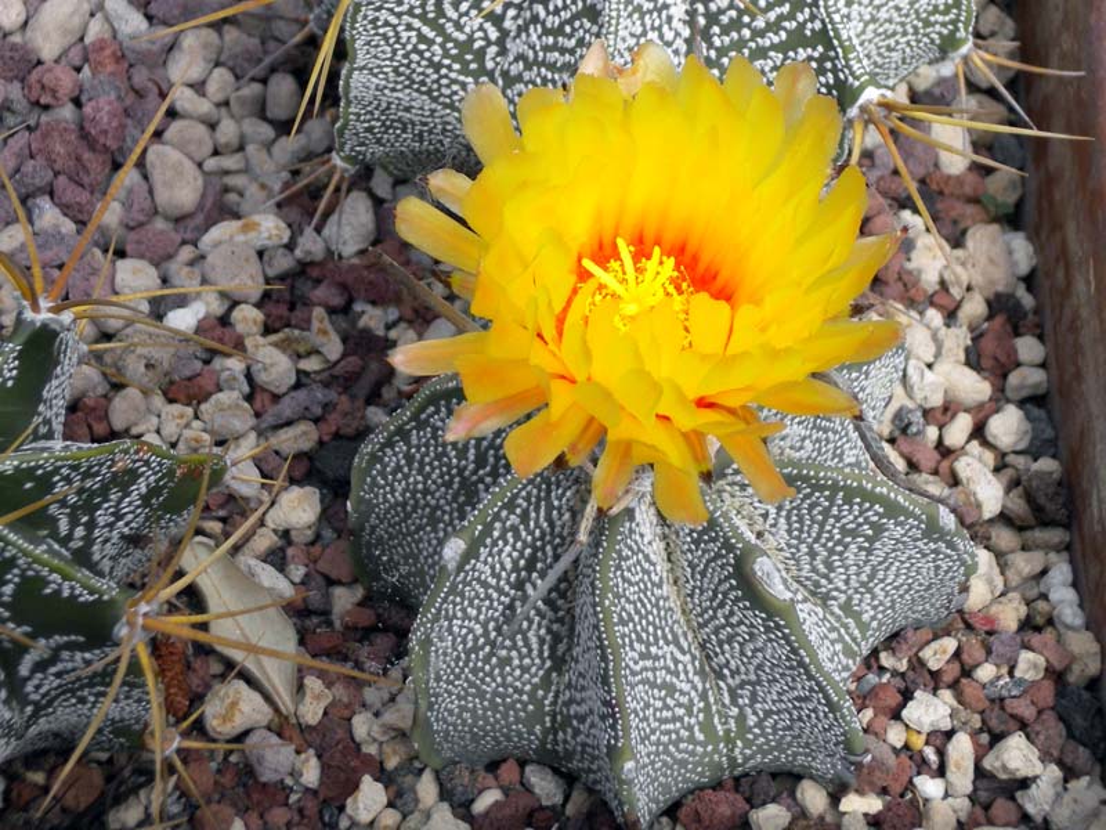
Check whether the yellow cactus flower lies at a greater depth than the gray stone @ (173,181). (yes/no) no
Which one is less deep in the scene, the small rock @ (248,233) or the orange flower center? the orange flower center
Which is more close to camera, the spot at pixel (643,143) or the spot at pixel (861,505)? the spot at pixel (643,143)
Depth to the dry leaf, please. approximately 39.5 cm
